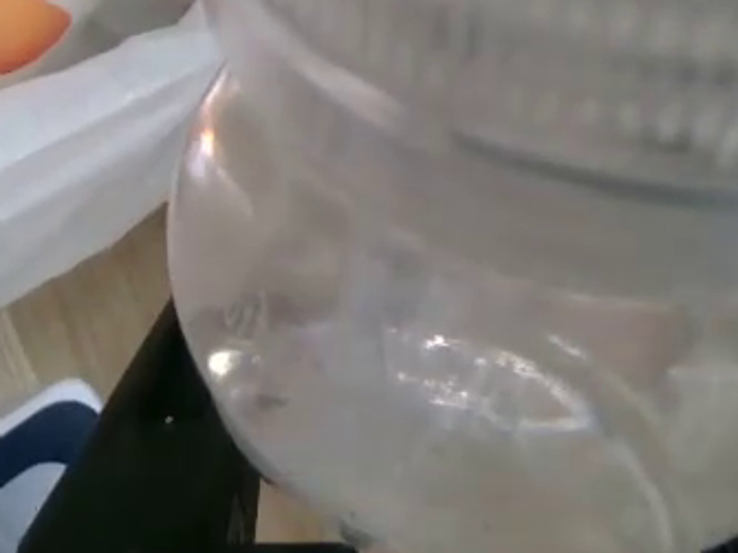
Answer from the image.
Q1. Checking: how far is the spot at pixel (133,40) from my camera right now?
[a] 58 mm
[b] 224 mm
[c] 114 mm
[d] 30 mm
A1. [b]

Q2. please estimate depth for the spot at pixel (69,413)
[a] 50 mm
[b] 23 mm
[c] 228 mm
[d] 106 mm
A2. [c]

Q3. How much distance lies between the spot at pixel (109,47) and the spot at pixel (144,137), point to point?
[a] 30 mm
[b] 45 mm
A3. [a]

Q4. The spot at pixel (49,38) and the spot at pixel (144,137): which is further from the camera?
[a] the spot at pixel (144,137)
[b] the spot at pixel (49,38)
A4. [a]

Q5. Depth to the spot at pixel (84,34), please.
[a] 203 mm
[b] 137 mm
[c] 92 mm
[d] 300 mm
A5. [a]

Q6. Check: the spot at pixel (5,64) nearer than 400 mm to camera?
[a] Yes
[b] No
A6. [a]

